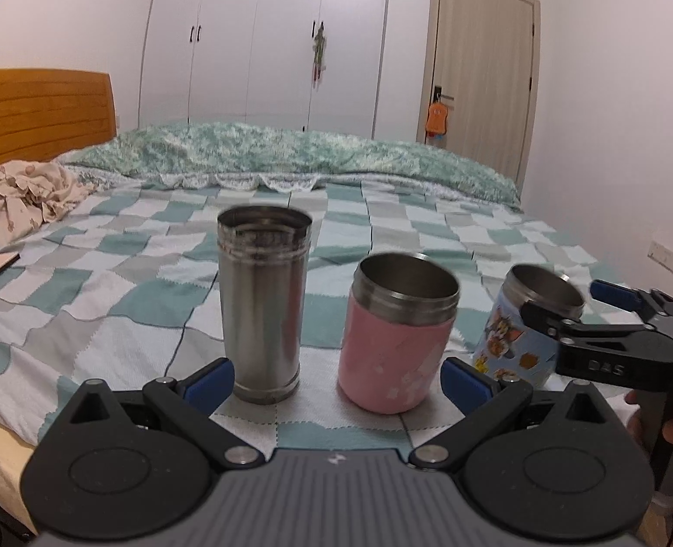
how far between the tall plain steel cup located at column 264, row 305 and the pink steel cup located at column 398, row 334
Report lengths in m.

0.090 metres.

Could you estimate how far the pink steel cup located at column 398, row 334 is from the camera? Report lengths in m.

0.205 metres.

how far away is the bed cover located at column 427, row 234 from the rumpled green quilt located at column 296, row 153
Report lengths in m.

0.561 metres.

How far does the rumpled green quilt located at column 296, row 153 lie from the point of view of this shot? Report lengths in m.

1.022 metres.

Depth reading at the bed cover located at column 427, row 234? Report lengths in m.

0.691 metres.

